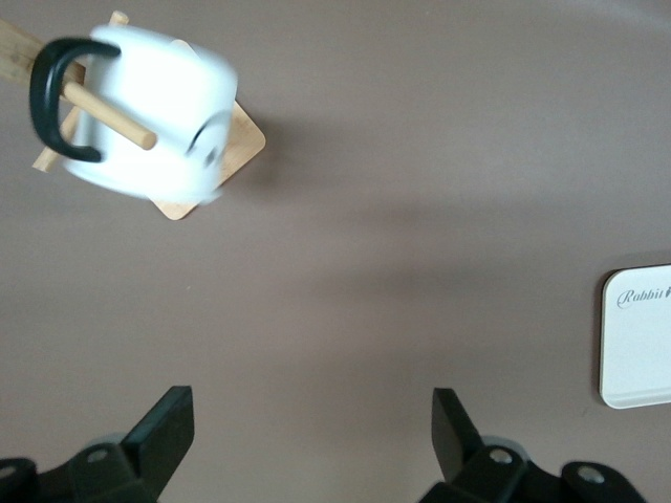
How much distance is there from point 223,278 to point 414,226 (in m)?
0.267

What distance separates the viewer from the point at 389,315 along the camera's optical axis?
57.3 centimetres

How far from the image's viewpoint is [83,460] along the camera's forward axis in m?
0.102

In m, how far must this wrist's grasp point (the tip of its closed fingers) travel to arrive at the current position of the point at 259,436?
0.475

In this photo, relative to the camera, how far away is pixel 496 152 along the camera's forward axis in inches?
21.67

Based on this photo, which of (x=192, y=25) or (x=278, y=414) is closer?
(x=192, y=25)

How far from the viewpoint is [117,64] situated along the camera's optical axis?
8.54 inches

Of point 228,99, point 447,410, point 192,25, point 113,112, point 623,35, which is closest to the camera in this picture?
point 447,410

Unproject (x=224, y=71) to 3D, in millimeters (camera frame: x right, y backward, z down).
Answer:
(-69, -246, -112)

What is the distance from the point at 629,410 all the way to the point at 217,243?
68.0 cm

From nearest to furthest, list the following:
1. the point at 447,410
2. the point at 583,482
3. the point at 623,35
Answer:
the point at 583,482, the point at 447,410, the point at 623,35

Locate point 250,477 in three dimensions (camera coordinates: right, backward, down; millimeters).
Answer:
(-130, -592, 325)

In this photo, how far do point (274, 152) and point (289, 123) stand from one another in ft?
0.138

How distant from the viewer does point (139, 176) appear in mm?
230

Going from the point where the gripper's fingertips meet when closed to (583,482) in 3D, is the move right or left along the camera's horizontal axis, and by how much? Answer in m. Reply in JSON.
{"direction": "right", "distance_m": 0.067}

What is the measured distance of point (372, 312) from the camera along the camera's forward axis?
57.0 centimetres

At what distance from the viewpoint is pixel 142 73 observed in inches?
8.59

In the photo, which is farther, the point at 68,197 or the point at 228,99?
the point at 68,197

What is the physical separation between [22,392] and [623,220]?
0.870m

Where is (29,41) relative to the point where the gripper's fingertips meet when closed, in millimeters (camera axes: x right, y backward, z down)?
(-146, -40, -171)

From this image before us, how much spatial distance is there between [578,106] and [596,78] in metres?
0.043

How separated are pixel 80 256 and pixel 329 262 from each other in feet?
1.058

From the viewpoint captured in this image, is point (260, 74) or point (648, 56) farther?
point (648, 56)

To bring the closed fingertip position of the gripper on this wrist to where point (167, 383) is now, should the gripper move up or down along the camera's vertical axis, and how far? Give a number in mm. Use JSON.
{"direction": "down", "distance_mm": 113}

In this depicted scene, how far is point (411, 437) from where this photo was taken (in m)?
0.607

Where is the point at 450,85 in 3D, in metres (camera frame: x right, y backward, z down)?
(0.146, -0.530, -0.224)

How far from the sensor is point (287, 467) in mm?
596
